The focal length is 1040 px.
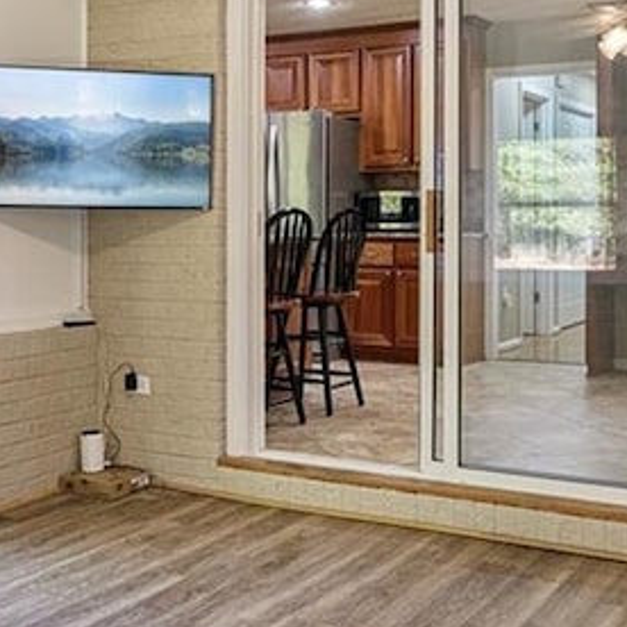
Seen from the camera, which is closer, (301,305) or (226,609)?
(226,609)

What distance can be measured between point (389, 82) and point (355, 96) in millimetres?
279

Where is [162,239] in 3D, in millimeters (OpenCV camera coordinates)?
(-671, -333, 4615)

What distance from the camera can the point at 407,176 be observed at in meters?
7.75

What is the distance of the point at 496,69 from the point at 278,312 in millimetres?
1868

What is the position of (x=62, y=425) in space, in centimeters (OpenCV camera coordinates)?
(-110, 49, 462)

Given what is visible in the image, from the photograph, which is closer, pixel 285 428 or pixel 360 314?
pixel 285 428

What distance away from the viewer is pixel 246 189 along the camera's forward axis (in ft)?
14.7

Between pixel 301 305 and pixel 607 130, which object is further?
pixel 301 305

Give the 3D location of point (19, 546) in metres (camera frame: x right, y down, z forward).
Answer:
(-1.08, 0.84, 3.88)

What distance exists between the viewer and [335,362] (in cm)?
729

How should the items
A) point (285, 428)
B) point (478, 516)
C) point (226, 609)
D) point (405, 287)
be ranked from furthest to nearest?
point (405, 287)
point (285, 428)
point (478, 516)
point (226, 609)

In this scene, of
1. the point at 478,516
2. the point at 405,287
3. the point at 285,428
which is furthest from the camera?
the point at 405,287

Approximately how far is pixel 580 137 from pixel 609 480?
125 cm

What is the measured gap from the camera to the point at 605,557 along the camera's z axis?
3736 millimetres

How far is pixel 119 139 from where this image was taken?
430 cm

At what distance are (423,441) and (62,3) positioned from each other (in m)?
2.51

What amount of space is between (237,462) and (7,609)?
1.41 metres

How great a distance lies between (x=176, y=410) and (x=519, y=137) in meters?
1.90

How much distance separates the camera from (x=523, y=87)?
390 centimetres

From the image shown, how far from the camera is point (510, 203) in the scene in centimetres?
397

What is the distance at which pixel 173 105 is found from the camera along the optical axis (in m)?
4.37

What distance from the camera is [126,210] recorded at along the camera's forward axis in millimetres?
4379
